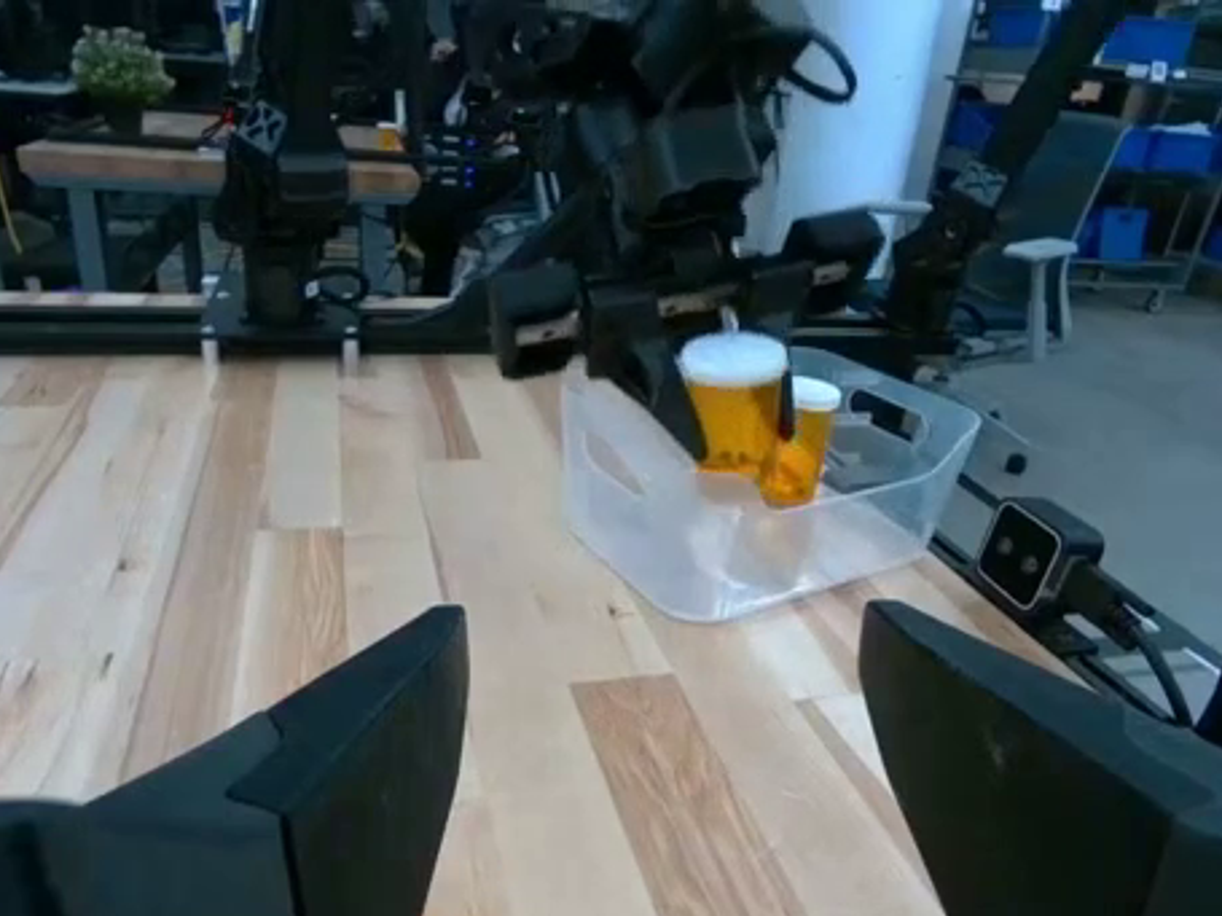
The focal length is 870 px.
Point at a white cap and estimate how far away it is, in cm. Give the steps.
Position in the image: (729, 361)
Endpoints: (678, 361), (788, 361)
Size in the image = 788 - 678 = 110 px
Actual size ≈ 4.8 cm
Depth = focal length · actual size / size in the image = 870 · 4.8 / 110 = 38.0 cm
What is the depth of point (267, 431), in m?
0.570
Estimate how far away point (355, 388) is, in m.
0.656
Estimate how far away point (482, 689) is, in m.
0.360
